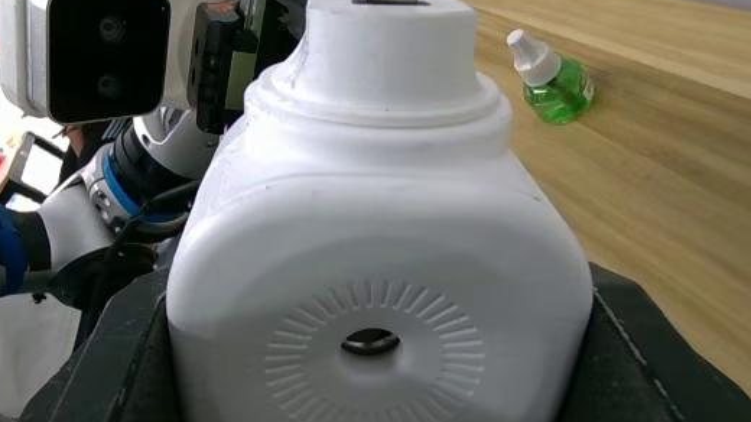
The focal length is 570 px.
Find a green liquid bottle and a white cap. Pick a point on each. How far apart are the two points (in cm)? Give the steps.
Green liquid bottle: pixel (558, 84), depth ~ 39.3 cm
White cap: pixel (537, 62), depth ~ 38.4 cm
Difference in the image plane ~ 2.2 cm
Depth difference = 39.3 - 38.4 = 0.9 cm
Distance = sqrt(difference in the image plane**2 + depth difference**2) = sqrt(2.2**2 + 0.9**2) = 2.4 cm
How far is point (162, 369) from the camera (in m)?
0.075
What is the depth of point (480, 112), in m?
0.070
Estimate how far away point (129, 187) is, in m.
0.323
